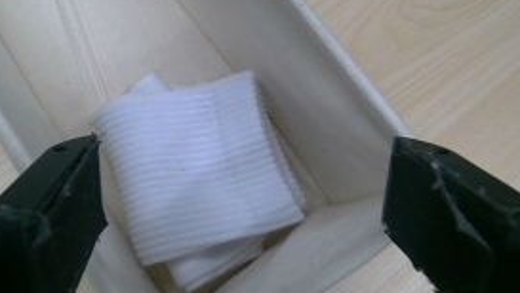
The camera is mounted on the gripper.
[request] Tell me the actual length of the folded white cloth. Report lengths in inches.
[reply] 4.0 inches
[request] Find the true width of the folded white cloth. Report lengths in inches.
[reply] 2.9 inches
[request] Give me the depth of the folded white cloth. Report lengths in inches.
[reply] 7.0 inches
